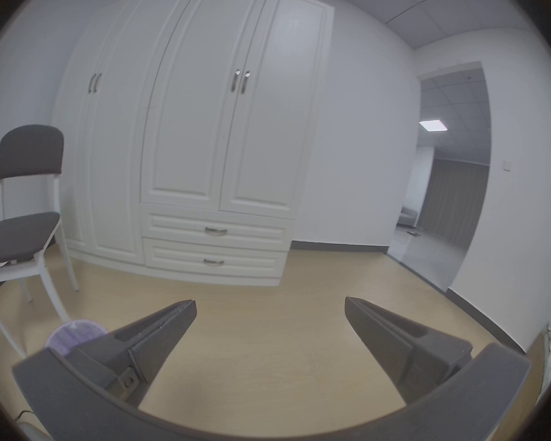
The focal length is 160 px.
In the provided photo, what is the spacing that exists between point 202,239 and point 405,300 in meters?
1.505

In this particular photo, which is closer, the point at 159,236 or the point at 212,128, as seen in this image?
the point at 212,128

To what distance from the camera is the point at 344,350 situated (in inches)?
23.17

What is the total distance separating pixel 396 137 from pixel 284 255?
1831 millimetres

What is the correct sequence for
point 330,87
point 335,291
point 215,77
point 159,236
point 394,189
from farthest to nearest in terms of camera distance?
1. point 394,189
2. point 330,87
3. point 335,291
4. point 159,236
5. point 215,77

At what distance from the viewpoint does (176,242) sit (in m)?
0.736

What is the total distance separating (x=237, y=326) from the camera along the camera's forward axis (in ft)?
2.099

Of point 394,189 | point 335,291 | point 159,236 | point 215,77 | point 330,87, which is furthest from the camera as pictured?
point 394,189

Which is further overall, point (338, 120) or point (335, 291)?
point (338, 120)

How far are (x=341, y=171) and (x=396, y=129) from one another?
0.934 meters

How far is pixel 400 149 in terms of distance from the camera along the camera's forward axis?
1533mm

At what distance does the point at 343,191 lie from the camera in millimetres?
1510

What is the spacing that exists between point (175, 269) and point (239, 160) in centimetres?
68.1

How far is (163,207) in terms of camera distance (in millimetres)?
667

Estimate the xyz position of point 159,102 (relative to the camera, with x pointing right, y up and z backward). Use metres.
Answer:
(-0.511, 0.529, -0.518)

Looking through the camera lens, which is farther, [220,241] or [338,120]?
[338,120]

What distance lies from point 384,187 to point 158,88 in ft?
6.876

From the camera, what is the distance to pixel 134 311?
52.3cm

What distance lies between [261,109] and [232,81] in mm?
189

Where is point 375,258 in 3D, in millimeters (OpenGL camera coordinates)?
(1176, -443, -1708)

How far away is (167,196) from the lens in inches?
26.00

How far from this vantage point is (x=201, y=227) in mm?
743

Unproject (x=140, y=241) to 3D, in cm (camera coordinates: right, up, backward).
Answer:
(-71.0, -10.9, -68.6)
